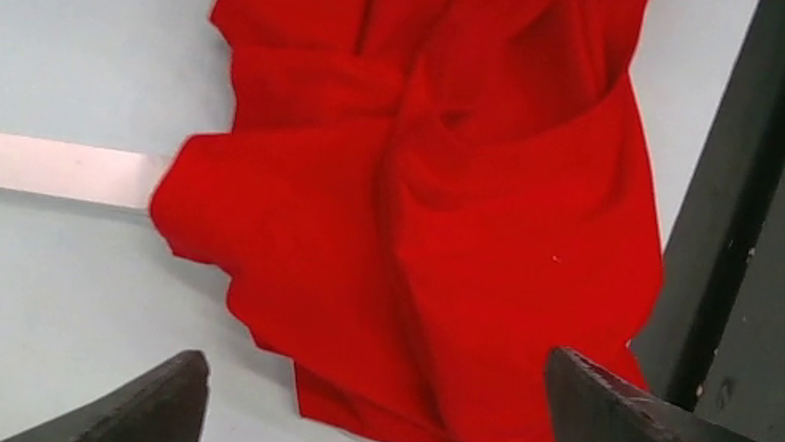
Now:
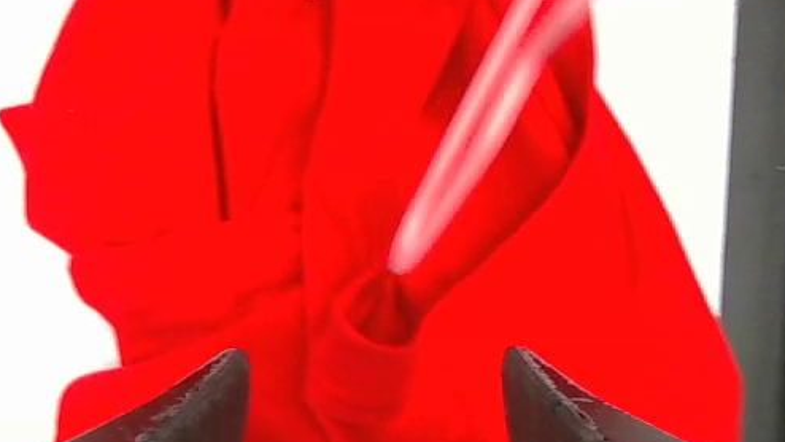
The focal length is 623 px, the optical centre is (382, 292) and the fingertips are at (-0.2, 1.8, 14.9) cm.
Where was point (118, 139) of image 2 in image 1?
out of view
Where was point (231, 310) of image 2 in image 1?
[335, 117]
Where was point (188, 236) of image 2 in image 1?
[325, 58]
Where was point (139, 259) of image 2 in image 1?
[283, 62]
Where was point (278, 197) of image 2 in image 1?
[395, 59]
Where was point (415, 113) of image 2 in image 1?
[505, 40]
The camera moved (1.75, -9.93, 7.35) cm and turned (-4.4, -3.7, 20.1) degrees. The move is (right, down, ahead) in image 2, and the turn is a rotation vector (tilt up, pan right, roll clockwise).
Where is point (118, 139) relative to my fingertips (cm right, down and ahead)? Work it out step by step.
Match in image 1: out of view, so can't triangulate
Depth by eye ≈ 21.3 cm
Right of the camera = (x - centre x) × depth / focal length = (118 - 382) × 21.3 / 623 = -9.0 cm
Down from the camera = (y - centre y) × depth / focal length = (139 - 292) × 21.3 / 623 = -5.2 cm
Offset = (right, down, depth) - fingertips = (-9.0, -5.2, 21.3) - (-0.2, 1.8, 14.9) = (-8.8, -7.0, 6.4) cm
Is that point where the fingertips would close? no
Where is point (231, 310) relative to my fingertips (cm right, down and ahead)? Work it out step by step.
Match in image 1: (335, 117)
Lens distortion: small
With the camera's turn undone = (335, 117) rotated by (4.4, 3.7, -20.1) degrees = (307, 87)
Shift in y = 87 - 310 = -223 px
Pixels from centre = 87 - 292 = -205 px
Depth = (focal length × move down - pixels from centre × move ahead) / shift = (623 × (-9.93) - (-205) × 7.35) / (-223) = (-6186.39 - (-1506.75)) / (-223) = -4679.64 / (-223) = 21.0 cm
Right of the camera = (x - centre x) × depth / focal length = (231 - 382) × 21.0 / 623 = -5.1 cm
Down from the camera = (y - centre y) × depth / focal length = (310 - 292) × 21.0 / 623 = 0.6 cm
Offset = (right, down, depth) - fingertips = (-5.1, 0.6, 21.0) - (-0.2, 1.8, 14.9) = (-4.9, -1.2, 6.1) cm
Is that point where the fingertips would close? no
